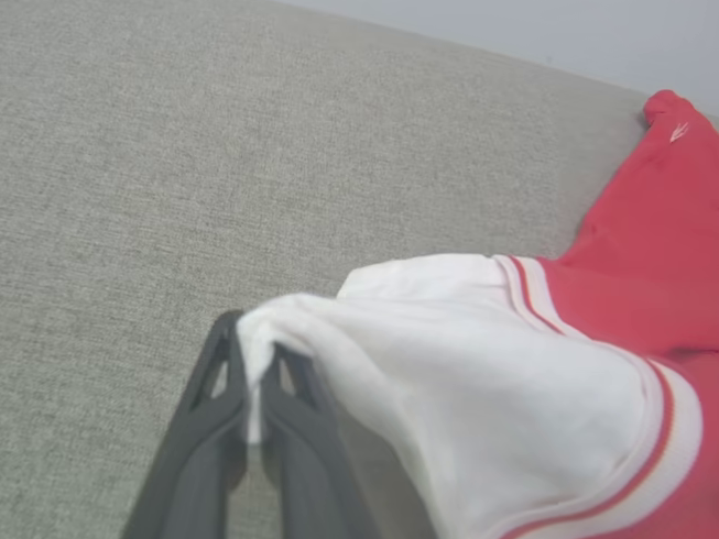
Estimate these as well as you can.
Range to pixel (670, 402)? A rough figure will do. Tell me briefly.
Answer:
In this image, the depth of pixel (670, 402) is roughly 13 cm.
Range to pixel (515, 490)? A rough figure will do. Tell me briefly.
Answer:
In this image, the depth of pixel (515, 490) is roughly 13 cm.
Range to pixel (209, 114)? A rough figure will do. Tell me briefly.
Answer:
In this image, the depth of pixel (209, 114) is roughly 26 cm.
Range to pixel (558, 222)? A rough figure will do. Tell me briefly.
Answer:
In this image, the depth of pixel (558, 222) is roughly 27 cm.
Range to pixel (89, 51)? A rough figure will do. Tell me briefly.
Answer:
In this image, the depth of pixel (89, 51) is roughly 27 cm.
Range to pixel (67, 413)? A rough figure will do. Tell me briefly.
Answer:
In this image, the depth of pixel (67, 413) is roughly 15 cm.
